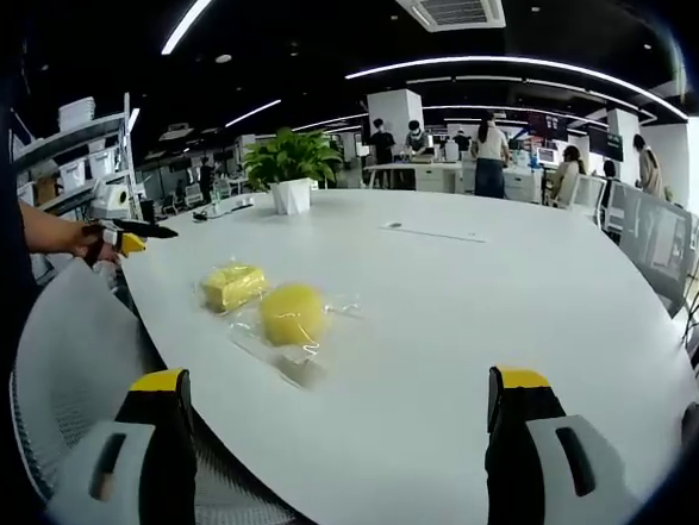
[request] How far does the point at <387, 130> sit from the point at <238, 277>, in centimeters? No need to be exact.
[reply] roughly 553 centimeters
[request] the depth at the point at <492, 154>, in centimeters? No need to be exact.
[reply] roughly 215 centimeters
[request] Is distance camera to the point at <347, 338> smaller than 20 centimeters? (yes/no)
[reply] no
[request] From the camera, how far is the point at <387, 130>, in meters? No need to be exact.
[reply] roughly 4.94 meters
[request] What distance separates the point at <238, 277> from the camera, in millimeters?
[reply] roughly 366 millimeters
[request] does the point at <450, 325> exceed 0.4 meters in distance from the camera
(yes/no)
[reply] no
